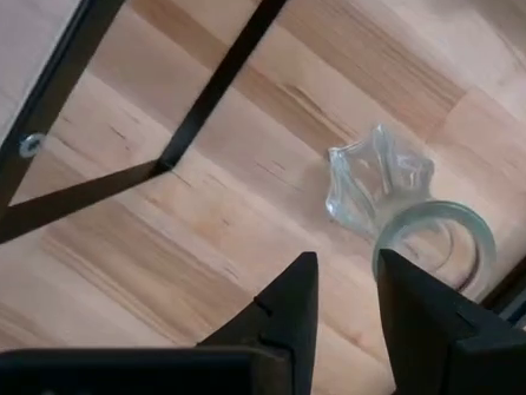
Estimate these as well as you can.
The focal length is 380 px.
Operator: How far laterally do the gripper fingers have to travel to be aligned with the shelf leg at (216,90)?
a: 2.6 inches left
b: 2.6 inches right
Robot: a
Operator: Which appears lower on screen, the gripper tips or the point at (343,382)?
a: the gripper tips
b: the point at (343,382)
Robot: b
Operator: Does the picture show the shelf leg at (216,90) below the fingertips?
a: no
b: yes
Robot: a
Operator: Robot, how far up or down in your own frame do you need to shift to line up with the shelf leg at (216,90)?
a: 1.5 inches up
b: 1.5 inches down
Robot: a
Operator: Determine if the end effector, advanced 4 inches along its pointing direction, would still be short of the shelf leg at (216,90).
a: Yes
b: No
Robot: a
